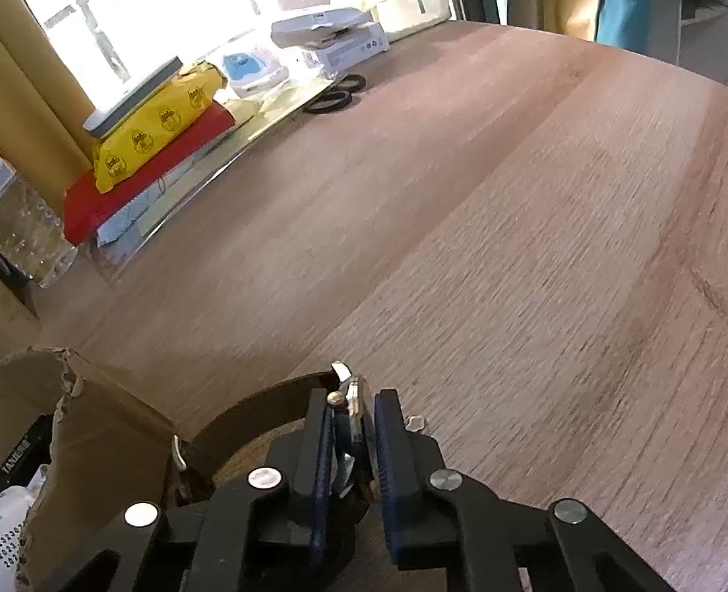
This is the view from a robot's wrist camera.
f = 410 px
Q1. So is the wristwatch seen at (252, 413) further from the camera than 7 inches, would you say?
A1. No

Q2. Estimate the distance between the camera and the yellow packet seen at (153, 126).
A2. 11 inches

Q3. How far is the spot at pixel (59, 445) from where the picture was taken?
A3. 4 inches

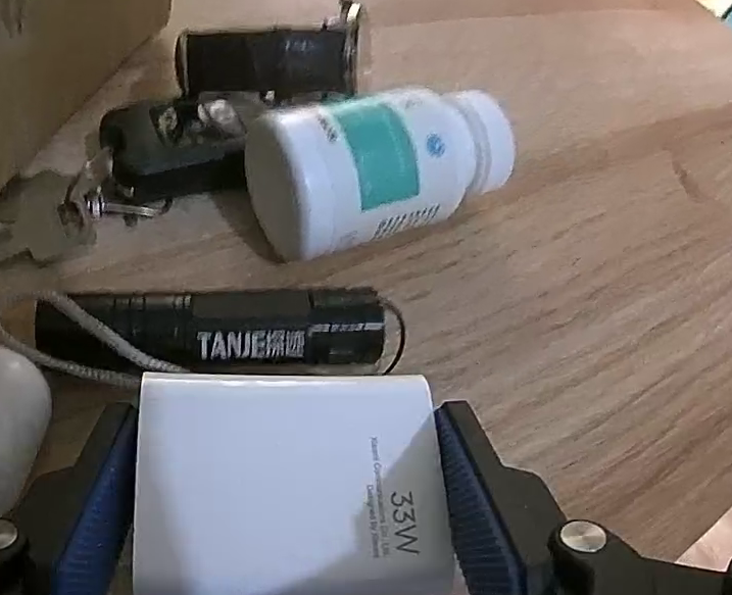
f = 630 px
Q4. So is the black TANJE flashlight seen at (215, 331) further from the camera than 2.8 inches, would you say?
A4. Yes

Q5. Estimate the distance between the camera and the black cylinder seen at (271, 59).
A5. 7 inches

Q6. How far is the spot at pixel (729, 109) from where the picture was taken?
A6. 12 inches

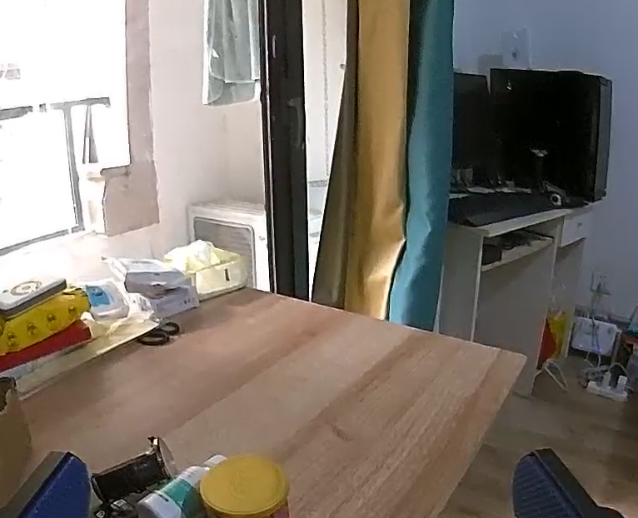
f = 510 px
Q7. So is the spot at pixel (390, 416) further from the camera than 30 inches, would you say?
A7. No

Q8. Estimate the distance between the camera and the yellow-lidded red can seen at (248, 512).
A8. 11 inches

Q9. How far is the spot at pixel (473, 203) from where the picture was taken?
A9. 52 inches

